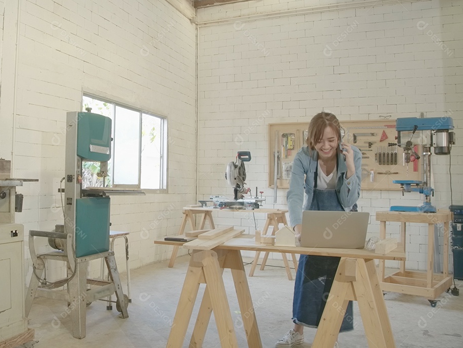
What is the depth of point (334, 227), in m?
1.946
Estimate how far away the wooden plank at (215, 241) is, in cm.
206.6
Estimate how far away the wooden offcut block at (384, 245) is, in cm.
181.9
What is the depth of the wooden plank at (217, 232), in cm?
234.8
